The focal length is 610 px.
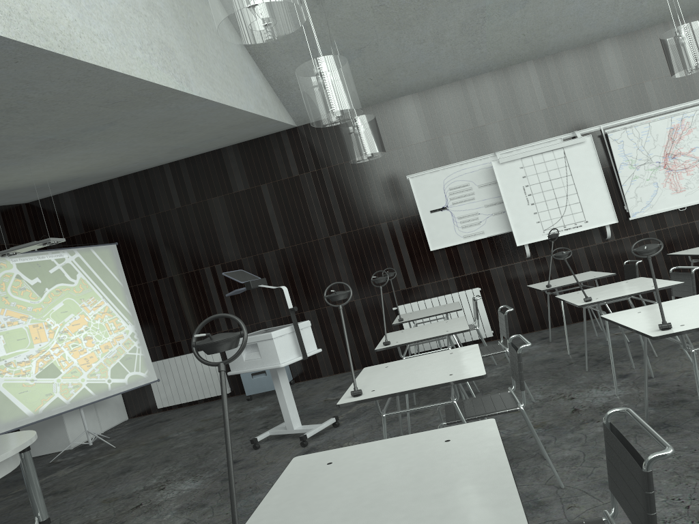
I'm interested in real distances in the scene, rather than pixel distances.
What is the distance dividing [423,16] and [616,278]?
383 cm

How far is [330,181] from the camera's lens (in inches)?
309

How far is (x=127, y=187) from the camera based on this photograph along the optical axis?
8.27 meters

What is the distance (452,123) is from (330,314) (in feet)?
9.48

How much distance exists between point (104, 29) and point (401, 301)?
5.25m

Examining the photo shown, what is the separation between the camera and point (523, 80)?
751 cm

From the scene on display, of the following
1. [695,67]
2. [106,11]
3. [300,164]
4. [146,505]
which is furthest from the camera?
[300,164]

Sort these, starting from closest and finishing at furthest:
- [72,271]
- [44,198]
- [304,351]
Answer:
[304,351]
[72,271]
[44,198]

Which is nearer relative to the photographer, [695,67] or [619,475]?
[619,475]

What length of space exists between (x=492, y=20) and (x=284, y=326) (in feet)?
13.6

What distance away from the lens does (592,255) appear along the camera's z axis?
7.36 meters

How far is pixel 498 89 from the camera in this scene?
297 inches

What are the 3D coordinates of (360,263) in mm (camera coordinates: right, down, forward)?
(145, 22, 7792)

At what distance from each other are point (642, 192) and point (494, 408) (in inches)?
206

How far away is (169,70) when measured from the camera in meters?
3.92

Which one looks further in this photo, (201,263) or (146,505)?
(201,263)

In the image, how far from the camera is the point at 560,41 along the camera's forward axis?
7248 mm

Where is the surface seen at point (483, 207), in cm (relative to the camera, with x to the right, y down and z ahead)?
(167, -67, 752)

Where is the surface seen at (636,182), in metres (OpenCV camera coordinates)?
(3.40, -0.94, 7.18)

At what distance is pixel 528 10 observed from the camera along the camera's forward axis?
21.7 feet

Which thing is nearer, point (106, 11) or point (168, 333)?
point (106, 11)

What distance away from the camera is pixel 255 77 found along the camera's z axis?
6368mm

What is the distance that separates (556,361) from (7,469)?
4404mm
